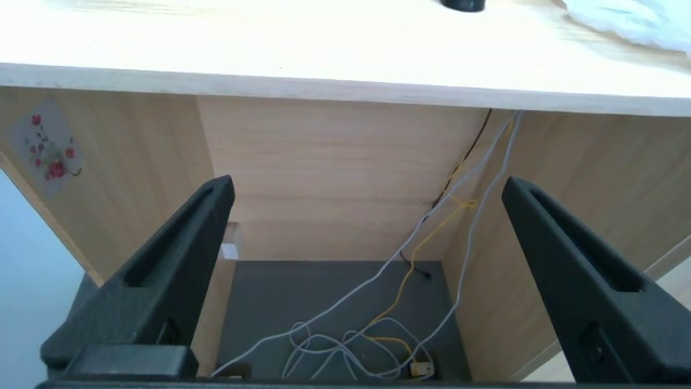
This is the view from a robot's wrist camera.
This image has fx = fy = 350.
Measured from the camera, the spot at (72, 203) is 39.9 centimetres away.
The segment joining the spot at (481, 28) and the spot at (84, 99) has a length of 44.4 centimetres.
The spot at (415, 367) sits 103.2 centimetres from the camera.
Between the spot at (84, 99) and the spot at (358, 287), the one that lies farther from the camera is the spot at (358, 287).
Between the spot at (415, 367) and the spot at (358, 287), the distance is 28.5 centimetres.
